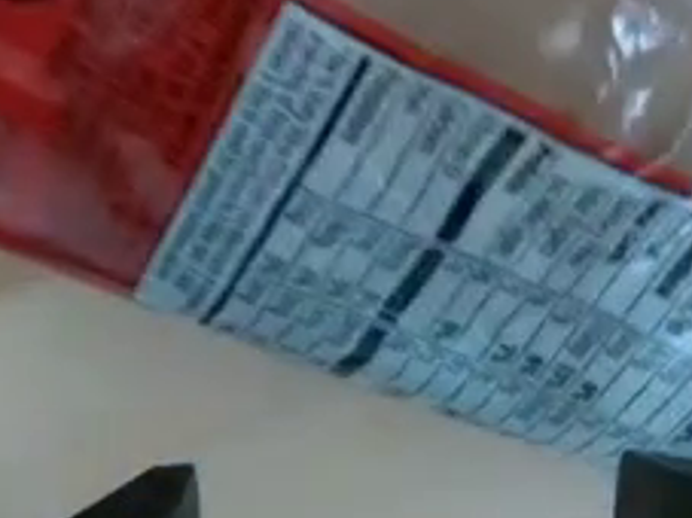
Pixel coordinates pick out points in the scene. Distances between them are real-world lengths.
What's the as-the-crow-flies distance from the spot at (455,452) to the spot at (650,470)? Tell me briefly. They're about 50 mm apart.
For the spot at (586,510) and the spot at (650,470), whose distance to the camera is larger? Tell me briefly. The spot at (586,510) is the farther one.
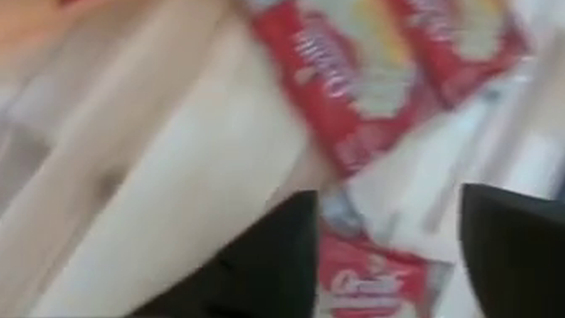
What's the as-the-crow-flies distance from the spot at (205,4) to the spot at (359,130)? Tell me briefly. They're about 141 mm apart.
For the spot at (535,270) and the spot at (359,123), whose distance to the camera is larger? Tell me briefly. The spot at (359,123) is the farther one.
